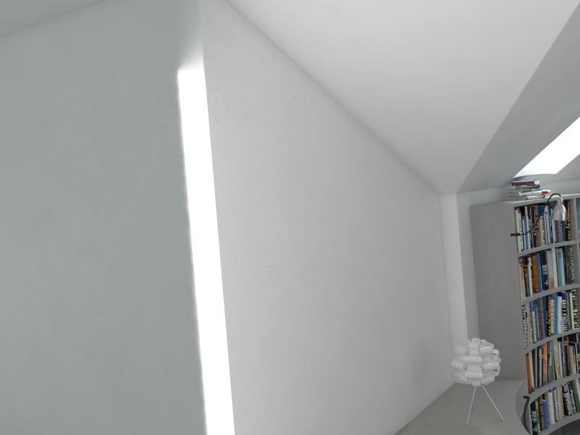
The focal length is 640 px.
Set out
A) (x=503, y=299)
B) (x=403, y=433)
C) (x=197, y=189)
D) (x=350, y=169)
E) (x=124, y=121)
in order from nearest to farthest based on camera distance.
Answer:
(x=197, y=189)
(x=124, y=121)
(x=350, y=169)
(x=403, y=433)
(x=503, y=299)

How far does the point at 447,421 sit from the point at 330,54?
2562 millimetres

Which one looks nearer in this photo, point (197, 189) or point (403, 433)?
point (197, 189)

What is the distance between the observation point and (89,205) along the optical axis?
3.28 m

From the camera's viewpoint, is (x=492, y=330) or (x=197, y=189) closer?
(x=197, y=189)

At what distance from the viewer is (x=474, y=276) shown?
512cm

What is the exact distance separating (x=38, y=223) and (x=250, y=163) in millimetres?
1354

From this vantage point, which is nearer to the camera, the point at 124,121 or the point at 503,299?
the point at 124,121

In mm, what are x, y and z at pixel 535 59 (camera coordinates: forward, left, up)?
(2979, -1167, 754)

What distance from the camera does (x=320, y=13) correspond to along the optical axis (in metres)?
2.90

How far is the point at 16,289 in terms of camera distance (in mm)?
3717

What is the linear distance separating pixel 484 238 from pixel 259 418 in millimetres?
2764

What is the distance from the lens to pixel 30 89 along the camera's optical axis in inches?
137

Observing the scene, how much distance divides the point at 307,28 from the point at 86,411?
2.30 meters

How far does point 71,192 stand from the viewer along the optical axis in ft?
11.0

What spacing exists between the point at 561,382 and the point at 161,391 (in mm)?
3732

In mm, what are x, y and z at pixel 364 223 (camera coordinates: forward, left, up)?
(3905, -459, -39)

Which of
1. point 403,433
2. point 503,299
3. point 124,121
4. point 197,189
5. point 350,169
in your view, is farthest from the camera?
point 503,299

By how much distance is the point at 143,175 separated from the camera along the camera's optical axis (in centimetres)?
304

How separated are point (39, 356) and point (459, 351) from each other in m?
2.59

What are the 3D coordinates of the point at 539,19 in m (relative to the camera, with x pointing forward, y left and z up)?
(2.69, -1.08, 0.85)

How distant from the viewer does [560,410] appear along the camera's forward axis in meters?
5.43

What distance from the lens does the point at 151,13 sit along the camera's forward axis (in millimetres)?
2916
